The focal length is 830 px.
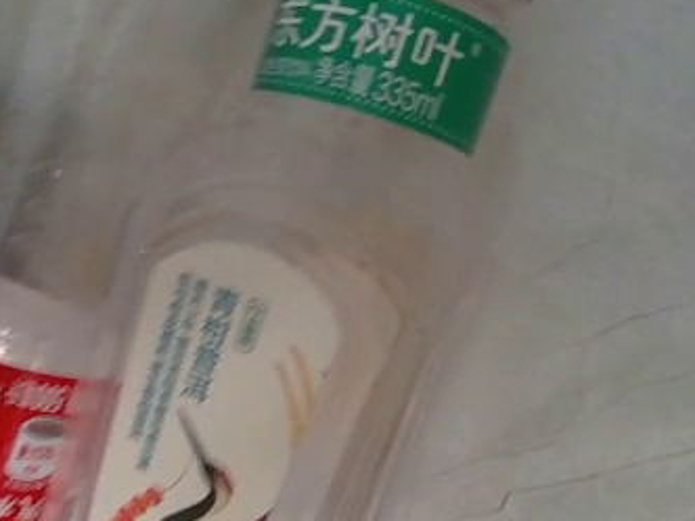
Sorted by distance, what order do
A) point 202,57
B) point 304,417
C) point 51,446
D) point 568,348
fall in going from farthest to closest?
point 202,57
point 568,348
point 51,446
point 304,417

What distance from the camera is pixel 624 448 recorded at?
16.5cm

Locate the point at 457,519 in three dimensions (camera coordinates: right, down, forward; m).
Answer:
(0.023, 0.054, 0.172)

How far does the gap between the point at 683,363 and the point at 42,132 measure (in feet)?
0.49

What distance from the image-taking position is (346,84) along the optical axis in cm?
12.9

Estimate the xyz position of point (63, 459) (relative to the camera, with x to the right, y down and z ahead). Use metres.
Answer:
(-0.050, 0.035, 0.137)

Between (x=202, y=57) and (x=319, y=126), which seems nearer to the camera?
(x=319, y=126)

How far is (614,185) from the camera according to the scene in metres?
0.17

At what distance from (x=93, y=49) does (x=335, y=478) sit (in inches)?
4.91

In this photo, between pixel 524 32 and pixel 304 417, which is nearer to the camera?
pixel 304 417

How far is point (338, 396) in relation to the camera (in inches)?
4.75

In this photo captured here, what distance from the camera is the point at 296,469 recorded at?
0.12 m

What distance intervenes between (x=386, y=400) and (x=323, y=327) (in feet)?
0.06

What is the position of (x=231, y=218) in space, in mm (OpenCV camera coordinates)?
(-18, -6, 126)

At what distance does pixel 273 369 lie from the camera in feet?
0.39

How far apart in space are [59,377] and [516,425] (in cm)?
9.1

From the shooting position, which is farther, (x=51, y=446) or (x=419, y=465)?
(x=419, y=465)

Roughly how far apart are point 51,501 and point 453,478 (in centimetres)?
8.2

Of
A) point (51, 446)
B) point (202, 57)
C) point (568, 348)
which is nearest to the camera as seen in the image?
point (51, 446)

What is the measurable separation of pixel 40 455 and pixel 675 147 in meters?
0.13

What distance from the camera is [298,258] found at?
0.397 ft

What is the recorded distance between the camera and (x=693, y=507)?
0.532 ft

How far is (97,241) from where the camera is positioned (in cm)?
19.3
